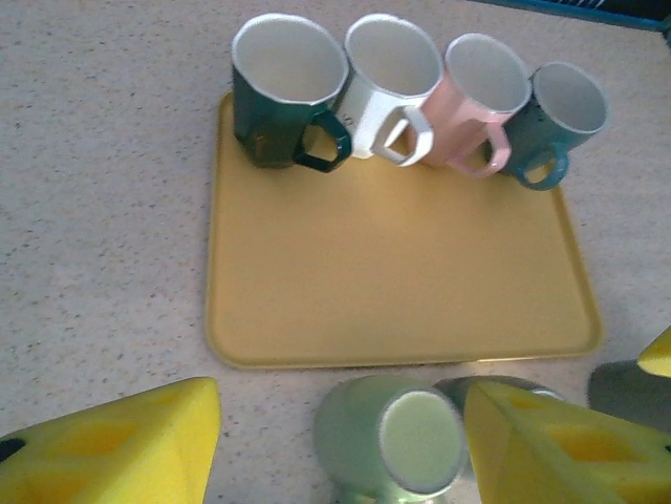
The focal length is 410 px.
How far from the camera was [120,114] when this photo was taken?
14.42 inches

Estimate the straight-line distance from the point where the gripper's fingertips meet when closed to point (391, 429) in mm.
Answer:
155

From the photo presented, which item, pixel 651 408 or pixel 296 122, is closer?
pixel 296 122

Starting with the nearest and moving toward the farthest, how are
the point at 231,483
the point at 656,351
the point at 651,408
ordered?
the point at 656,351 → the point at 231,483 → the point at 651,408

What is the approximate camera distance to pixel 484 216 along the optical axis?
1.408ft

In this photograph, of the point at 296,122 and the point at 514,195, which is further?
the point at 514,195

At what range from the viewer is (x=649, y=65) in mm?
627

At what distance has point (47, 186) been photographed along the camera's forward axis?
0.327 meters

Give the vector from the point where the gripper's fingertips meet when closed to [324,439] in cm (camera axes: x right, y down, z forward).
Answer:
(-0.9, 10.1, 20.0)

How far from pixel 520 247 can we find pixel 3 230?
1.519 ft

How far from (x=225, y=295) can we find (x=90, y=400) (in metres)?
0.118

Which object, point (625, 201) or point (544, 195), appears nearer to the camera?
point (544, 195)

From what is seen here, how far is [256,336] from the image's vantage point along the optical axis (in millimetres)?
325

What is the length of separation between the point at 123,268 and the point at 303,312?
5.80 inches

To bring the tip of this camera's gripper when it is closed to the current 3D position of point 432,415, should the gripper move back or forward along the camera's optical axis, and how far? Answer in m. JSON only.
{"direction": "forward", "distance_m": 0.145}

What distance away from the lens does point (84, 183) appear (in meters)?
0.336

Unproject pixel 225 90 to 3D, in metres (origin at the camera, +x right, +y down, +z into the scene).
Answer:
(-0.109, -0.160, 0.406)

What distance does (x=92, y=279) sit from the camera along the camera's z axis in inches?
12.25

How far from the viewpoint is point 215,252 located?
34.0 centimetres

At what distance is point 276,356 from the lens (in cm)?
32.4

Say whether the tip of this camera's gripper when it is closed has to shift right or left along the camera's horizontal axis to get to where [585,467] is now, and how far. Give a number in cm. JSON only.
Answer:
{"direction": "right", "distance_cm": 3.4}

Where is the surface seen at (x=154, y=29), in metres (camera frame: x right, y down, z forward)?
(-0.184, -0.225, 0.410)

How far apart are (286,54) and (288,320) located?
0.208 m

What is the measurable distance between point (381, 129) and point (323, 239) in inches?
4.27

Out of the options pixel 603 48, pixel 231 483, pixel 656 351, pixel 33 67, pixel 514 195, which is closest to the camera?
pixel 656 351

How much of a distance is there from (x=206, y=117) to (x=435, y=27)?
331 mm

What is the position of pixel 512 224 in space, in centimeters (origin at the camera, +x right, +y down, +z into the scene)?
(18.9, -2.9, 43.5)
